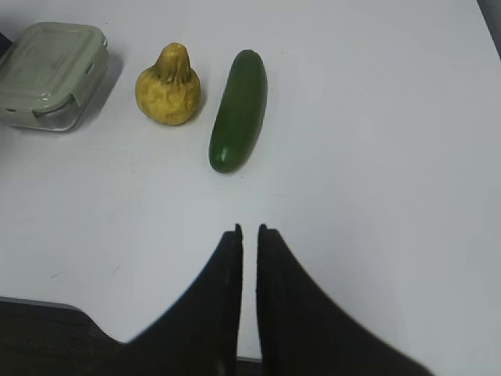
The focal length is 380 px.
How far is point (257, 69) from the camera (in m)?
0.450
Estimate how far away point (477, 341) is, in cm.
30.9
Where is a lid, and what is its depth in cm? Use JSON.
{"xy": [42, 66], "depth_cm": 41.7}
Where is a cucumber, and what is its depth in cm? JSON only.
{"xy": [239, 119], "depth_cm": 40.1}
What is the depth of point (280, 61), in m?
0.508
